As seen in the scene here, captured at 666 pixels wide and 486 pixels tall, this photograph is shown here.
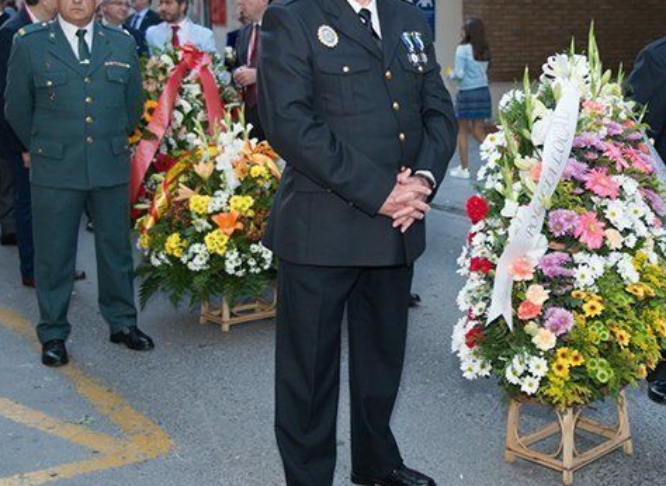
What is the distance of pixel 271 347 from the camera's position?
21.0 feet

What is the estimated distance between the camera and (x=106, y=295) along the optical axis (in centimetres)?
656

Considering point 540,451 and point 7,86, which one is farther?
point 7,86

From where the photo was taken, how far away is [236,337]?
666 cm

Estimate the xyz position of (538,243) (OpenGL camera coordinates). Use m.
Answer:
(0.80, 0.00, -4.21)

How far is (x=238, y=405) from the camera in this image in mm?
5472

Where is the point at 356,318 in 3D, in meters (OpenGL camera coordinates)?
(0.09, -0.29, -4.18)

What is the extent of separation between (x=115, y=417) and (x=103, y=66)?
2.01 m

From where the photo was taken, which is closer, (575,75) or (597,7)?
(575,75)

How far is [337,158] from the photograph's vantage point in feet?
12.0

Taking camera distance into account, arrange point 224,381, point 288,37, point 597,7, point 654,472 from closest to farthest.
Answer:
point 288,37 < point 654,472 < point 224,381 < point 597,7

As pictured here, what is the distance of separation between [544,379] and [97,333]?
136 inches

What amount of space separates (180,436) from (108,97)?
2.12 metres

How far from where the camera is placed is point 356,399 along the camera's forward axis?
4.24 m

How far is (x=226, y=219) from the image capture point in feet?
21.6

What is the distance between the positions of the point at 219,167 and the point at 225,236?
486mm

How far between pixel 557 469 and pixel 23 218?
16.1 ft

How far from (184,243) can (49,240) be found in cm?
80

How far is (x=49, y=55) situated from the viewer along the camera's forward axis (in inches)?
238

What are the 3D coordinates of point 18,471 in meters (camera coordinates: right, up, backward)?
(-1.34, -0.98, -4.77)

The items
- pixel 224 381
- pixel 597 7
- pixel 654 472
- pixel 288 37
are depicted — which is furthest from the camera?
pixel 597 7

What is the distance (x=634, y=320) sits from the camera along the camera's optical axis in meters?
4.25

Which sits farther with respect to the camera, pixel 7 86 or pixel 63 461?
pixel 7 86
